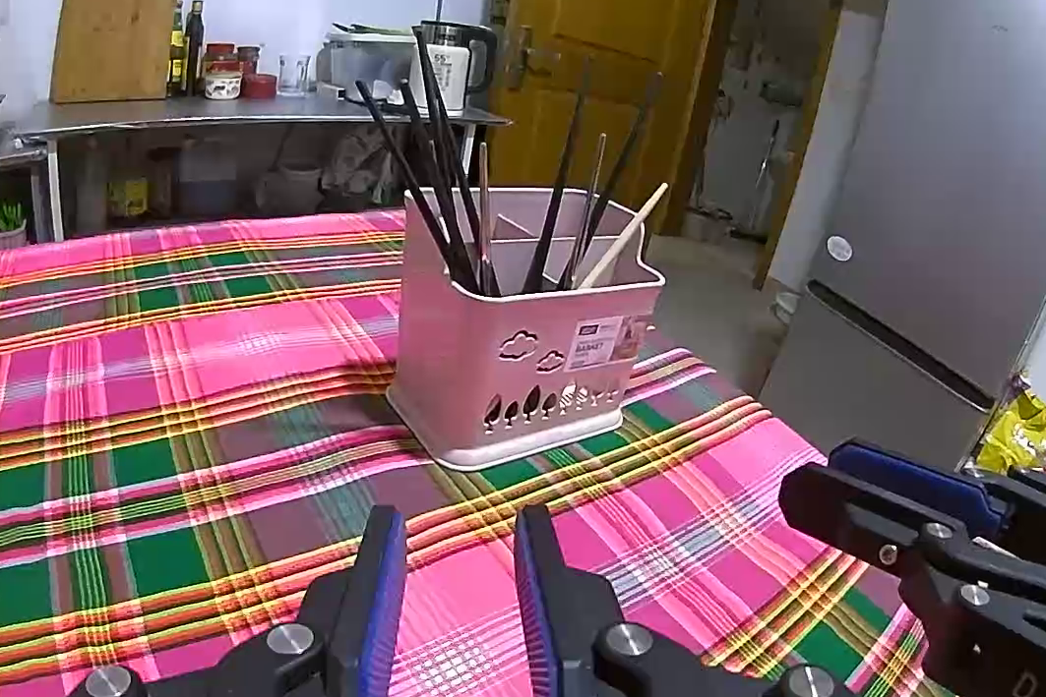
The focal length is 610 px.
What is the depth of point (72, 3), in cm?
109.6
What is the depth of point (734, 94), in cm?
328.2
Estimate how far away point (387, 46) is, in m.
1.430
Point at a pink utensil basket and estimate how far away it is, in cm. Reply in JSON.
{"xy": [497, 377], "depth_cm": 33.4}
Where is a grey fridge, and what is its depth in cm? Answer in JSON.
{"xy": [951, 241], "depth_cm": 82.4}
